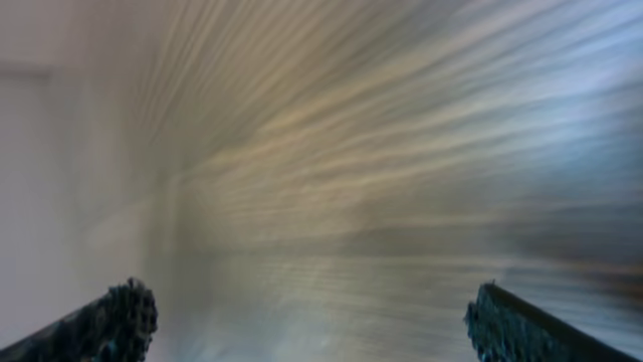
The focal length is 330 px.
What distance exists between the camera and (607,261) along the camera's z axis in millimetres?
96

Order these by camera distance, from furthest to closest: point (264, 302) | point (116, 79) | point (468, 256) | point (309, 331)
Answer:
1. point (116, 79)
2. point (264, 302)
3. point (309, 331)
4. point (468, 256)

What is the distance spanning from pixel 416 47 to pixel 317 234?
10.7 cm

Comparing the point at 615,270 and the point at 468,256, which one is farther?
the point at 468,256

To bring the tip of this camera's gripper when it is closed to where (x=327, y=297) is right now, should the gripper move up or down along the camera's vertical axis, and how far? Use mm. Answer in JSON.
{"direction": "down", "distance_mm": 32}

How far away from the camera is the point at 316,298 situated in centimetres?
19.2

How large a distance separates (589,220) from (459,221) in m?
0.04

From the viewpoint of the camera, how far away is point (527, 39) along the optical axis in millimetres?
102

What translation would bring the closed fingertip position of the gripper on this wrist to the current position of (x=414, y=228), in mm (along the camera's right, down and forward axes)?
(41, -14, 45)

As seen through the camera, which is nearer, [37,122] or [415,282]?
[415,282]

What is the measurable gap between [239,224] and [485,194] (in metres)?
0.17

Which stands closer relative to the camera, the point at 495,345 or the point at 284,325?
the point at 495,345

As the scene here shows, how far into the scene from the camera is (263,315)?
236 mm

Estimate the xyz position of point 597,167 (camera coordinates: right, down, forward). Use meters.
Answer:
(0.082, -0.004, 0.094)

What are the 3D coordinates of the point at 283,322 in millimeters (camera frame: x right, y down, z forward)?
(-23, 96, 219)

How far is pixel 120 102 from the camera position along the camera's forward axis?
1.314 feet

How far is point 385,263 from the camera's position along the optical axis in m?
0.15

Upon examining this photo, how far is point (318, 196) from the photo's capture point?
17.8 centimetres

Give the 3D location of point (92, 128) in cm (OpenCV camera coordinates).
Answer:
(-36.6, -8.3, 52.4)

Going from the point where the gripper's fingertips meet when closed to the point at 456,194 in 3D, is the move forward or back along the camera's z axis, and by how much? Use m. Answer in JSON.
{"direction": "forward", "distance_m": 0.030}

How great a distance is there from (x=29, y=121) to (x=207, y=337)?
0.78 m

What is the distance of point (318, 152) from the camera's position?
0.566 feet

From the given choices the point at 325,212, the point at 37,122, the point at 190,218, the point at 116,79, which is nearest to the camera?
the point at 325,212

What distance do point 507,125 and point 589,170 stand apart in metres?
0.03

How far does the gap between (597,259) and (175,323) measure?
39.9 cm

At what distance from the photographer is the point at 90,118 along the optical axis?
52.5cm

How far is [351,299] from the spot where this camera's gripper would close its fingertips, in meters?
0.08
